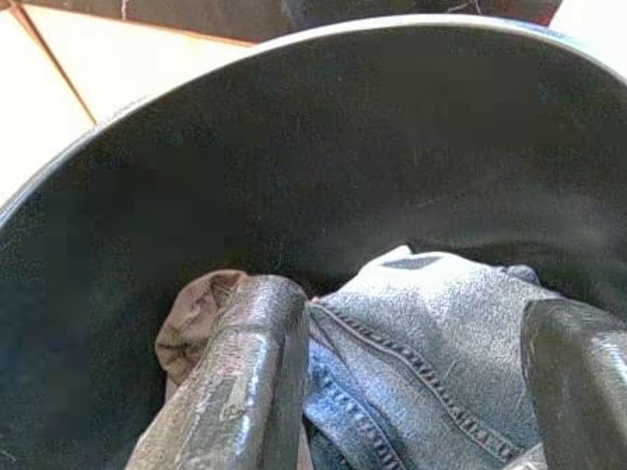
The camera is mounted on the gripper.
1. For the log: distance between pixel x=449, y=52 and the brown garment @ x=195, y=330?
~229 mm.
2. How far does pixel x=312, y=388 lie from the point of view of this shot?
~335 mm.
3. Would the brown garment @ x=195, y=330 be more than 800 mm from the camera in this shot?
No.
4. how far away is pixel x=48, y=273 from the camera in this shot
~331 mm.
